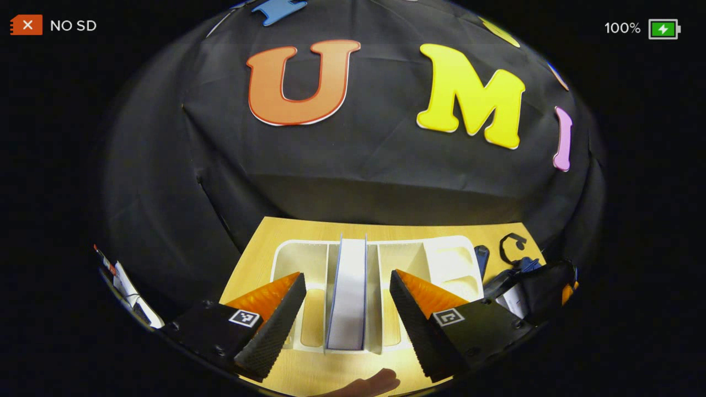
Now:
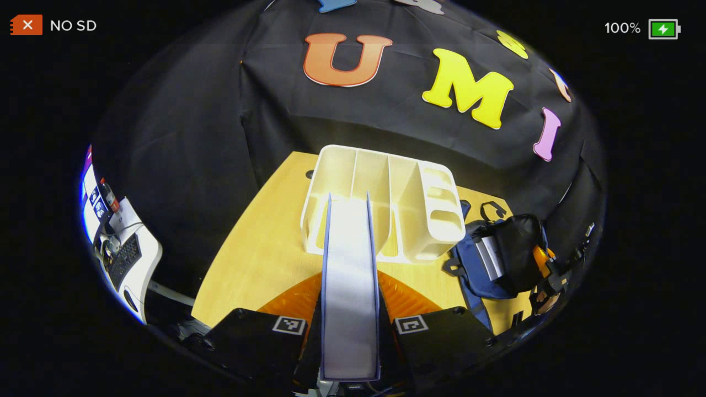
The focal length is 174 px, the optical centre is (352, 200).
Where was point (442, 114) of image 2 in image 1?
[446, 144]
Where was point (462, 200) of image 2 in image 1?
[479, 248]
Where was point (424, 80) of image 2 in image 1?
[416, 95]
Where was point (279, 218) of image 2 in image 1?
hidden
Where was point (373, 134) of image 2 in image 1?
[358, 187]
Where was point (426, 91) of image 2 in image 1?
[421, 112]
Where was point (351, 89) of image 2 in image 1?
[316, 127]
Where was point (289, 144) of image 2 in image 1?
[259, 208]
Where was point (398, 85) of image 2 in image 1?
[380, 111]
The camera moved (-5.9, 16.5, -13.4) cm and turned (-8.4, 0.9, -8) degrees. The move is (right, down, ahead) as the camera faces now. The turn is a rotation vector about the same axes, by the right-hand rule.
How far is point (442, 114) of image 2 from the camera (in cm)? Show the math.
Same point in image 1: (446, 144)
Lens distortion: too large to triangulate
Depth ≈ 48.7 cm
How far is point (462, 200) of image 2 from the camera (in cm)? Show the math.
Same point in image 1: (479, 248)
Lens distortion: too large to triangulate
Depth ≈ 60.5 cm
